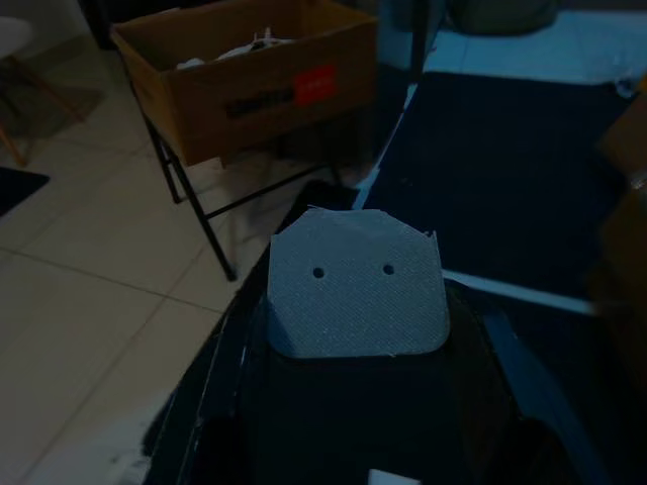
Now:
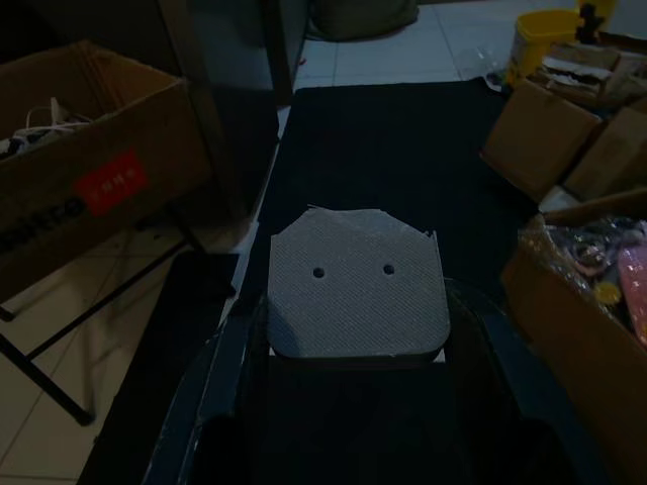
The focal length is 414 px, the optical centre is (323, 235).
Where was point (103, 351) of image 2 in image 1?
[245, 237]
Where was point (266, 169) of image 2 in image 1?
[391, 129]
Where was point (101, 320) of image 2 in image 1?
[245, 214]
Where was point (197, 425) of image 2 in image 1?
on the gripper
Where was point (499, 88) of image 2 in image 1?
[629, 95]
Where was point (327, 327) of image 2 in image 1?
moved
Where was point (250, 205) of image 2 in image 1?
[375, 153]
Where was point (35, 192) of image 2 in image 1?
[271, 76]
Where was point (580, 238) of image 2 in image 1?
out of view
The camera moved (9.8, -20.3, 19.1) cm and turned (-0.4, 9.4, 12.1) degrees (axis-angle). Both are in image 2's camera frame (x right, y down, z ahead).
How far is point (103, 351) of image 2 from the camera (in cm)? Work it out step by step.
Same point in image 1: (245, 237)
Lens distortion: small
Without the rotation = (245, 237) rotated by (0.4, -9.4, -12.1) degrees = (174, 259)
Disparity in y = 259 − 351 = -92 px
Pixels from centre = 259 − 235 = 24 px
Depth = (focal length × move down − pixels from centre × move ahead) ÷ disparity = (414 × (-20.3) − 24 × 19.1) ÷ (-92) = (-8404.2 − 458.4) ÷ (-92) = -8862.6 ÷ (-92) = 96.3 cm
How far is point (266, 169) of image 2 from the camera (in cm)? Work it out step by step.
Same point in image 1: (391, 129)
Lens distortion: small
Without the rotation = (391, 129) rotated by (0.4, -9.4, -12.1) degrees = (299, 122)
Disparity in y = 122 − 169 = -47 px
Pixels from centre = 122 − 235 = -113 px
Depth = (focal length × move down − pixels from centre × move ahead) ÷ disparity = (414 × (-20.3) − (-113) × 19.1) ÷ (-47) = (-8404.2 − (-2158.3)) ÷ (-47) = -6245.9 ÷ (-47) = 132.9 cm
